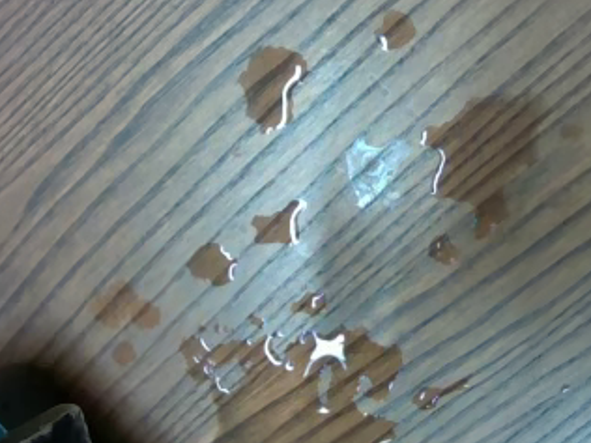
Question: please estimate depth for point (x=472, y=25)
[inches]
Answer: 8.2 inches

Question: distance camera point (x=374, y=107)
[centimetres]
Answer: 21.8 centimetres

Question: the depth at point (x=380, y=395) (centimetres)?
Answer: 22.9 centimetres

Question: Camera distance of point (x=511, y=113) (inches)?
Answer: 8.2 inches

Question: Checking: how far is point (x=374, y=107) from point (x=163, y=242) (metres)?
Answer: 0.095 metres

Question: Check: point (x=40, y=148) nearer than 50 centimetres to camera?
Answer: yes

